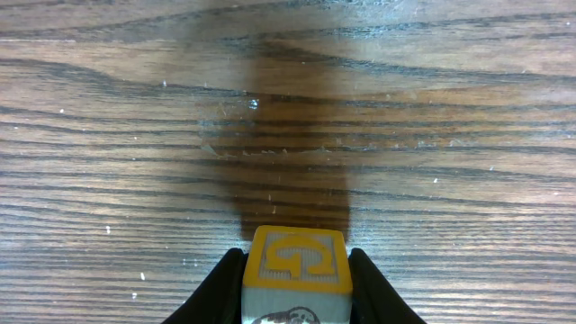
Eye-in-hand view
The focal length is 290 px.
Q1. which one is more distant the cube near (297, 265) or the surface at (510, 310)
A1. the surface at (510, 310)

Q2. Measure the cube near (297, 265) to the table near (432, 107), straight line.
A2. The distance is about 0.062 m.

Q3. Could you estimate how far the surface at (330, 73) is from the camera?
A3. Maybe 0.086 m.

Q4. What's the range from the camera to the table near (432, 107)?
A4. Looks like 0.088 m.

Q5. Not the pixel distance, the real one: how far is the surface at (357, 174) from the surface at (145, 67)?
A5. I'd say 0.073 m.

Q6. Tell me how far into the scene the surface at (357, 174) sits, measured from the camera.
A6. About 0.096 m.

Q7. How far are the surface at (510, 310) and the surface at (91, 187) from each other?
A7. Roughly 0.164 m.

